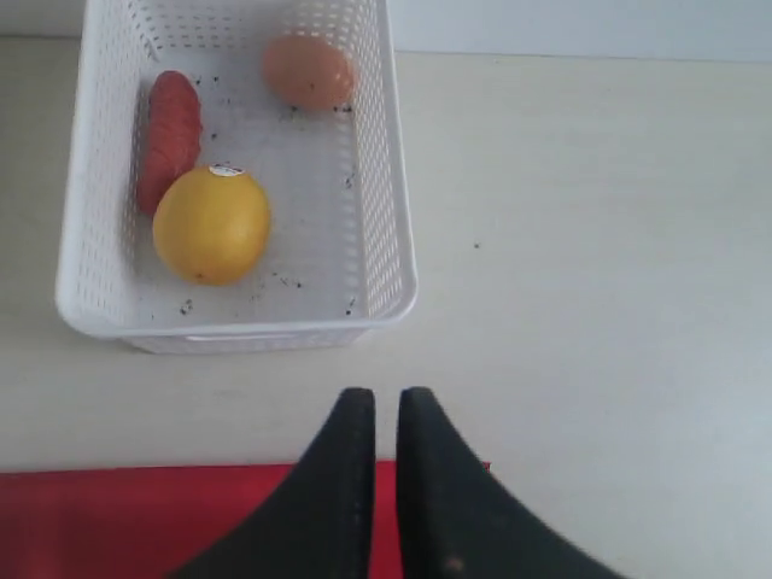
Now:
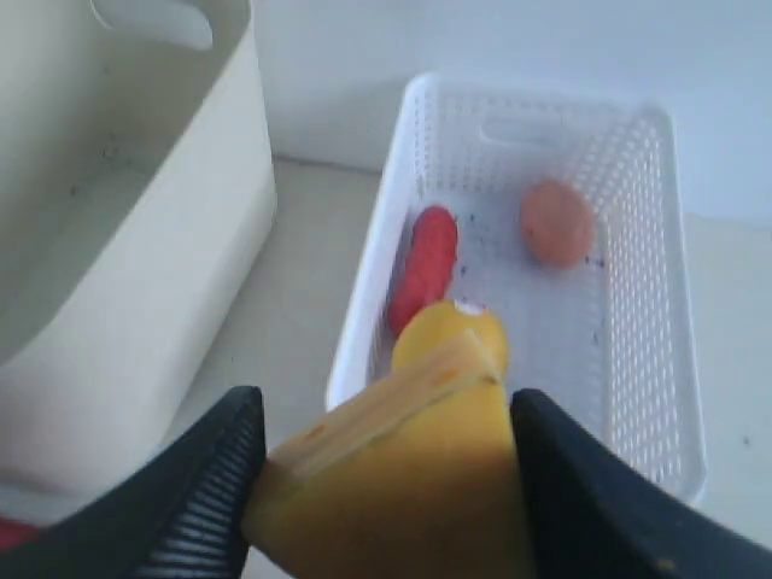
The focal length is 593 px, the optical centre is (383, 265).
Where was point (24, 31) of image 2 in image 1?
out of view
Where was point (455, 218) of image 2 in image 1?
[195, 83]
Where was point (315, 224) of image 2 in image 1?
[40, 108]
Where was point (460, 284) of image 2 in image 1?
[211, 150]
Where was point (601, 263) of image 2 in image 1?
[348, 110]
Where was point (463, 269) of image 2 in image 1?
[214, 135]
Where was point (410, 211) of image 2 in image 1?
[143, 80]
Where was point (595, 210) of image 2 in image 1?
[338, 57]
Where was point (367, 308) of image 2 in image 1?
[99, 195]
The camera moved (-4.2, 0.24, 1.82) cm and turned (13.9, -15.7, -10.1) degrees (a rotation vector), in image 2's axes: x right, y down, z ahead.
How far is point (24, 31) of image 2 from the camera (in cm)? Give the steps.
Match in image 1: out of view, so can't triangulate
Depth by eye ~ 34.7 cm
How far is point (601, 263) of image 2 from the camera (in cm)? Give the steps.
Match in image 1: (348, 110)
Lens distortion: small
With the camera's turn undone = (348, 110) rotated by (-13.9, 15.7, 10.1) degrees = (526, 266)
Parallax in x = 526 - 601 = -75 px
Pixels from centre = 526 - 383 = 143 px
Depth = (focal length * move right - pixels from centre * move ahead) / parallax = (593 * (-4.2) - 143 * 1.82) / (-75) = (-2490.6 - 260.26) / (-75) = -2750.86 / (-75) = 36.7 cm
